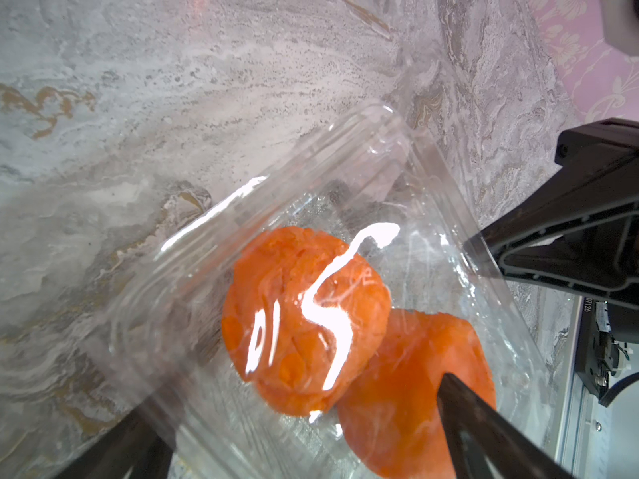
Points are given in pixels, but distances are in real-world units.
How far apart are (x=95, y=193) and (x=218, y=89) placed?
0.250 feet

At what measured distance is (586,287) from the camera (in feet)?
0.477

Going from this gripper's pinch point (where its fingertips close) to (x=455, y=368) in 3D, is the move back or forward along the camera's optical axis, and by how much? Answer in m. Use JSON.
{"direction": "forward", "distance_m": 0.018}

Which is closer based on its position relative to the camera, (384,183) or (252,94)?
(252,94)

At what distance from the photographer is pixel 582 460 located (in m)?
0.320

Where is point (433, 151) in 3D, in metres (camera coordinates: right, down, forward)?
(0.098, -0.071, 0.233)

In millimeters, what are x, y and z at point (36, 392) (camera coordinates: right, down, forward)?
(-102, 52, 94)

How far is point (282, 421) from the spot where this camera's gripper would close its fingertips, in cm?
6.3

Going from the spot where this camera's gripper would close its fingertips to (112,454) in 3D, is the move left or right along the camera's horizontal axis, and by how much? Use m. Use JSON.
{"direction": "left", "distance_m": 0.046}

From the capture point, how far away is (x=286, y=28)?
16.6 cm

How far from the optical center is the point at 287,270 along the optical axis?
0.100m

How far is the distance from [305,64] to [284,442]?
20.8 centimetres

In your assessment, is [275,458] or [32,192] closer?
[32,192]

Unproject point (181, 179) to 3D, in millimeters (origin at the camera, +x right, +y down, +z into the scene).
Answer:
(-66, -27, 127)

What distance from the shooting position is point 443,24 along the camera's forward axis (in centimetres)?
26.4

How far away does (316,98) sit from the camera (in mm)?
174

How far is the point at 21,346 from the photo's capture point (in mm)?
93

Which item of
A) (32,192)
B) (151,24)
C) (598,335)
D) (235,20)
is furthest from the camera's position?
(598,335)

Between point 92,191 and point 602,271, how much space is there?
246mm

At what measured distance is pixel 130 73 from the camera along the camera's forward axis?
11.9 cm

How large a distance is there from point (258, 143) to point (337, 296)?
9.4cm

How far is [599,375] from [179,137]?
1.684 ft

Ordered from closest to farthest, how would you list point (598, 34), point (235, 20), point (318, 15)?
1. point (235, 20)
2. point (318, 15)
3. point (598, 34)

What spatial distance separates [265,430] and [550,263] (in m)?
0.170

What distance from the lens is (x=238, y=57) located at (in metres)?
0.148

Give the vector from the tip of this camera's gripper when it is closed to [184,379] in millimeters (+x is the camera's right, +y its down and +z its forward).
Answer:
(-58, 10, 23)

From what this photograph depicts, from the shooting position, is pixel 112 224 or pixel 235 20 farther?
pixel 235 20
